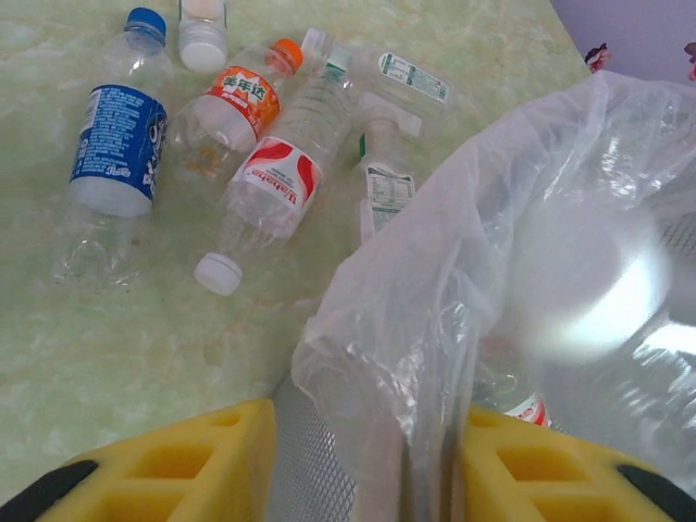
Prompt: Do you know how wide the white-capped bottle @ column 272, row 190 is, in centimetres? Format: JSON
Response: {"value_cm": 5.9}

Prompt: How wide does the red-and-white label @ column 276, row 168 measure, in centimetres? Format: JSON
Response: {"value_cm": 5.7}

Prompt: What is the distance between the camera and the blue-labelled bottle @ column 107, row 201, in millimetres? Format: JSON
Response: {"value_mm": 286}

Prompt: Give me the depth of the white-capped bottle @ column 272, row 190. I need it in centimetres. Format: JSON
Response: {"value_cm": 31.9}

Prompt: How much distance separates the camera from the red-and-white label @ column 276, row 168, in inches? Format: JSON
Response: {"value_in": 12.8}

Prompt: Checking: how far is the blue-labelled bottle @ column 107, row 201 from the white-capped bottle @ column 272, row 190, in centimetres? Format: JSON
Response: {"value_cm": 11.2}

